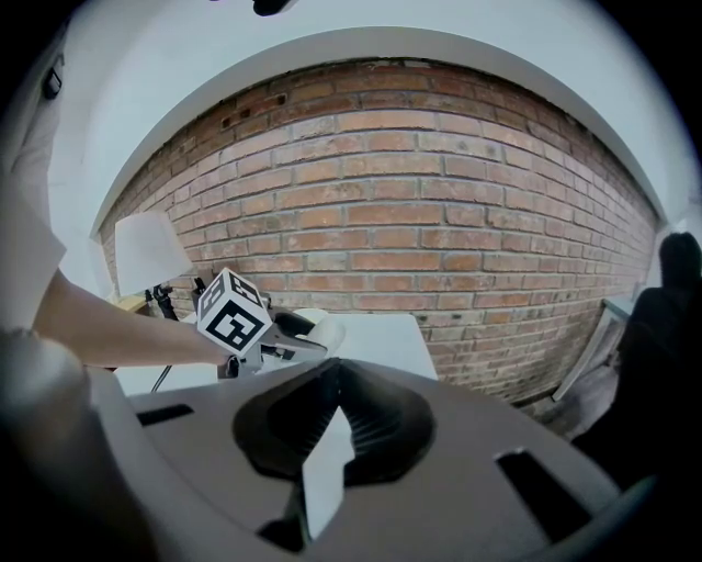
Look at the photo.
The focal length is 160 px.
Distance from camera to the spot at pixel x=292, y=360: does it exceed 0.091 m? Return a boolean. true
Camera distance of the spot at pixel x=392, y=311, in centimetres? 45.2 cm from the camera.
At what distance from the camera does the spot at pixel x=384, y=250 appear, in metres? Roughly 0.396 m from the viewpoint.
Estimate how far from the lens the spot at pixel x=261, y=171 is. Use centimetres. The depth is 36.4 cm.
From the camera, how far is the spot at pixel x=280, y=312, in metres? The spot at pixel x=280, y=312 sits about 0.279 m away.
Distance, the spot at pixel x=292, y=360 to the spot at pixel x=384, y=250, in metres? I get 0.309 m.
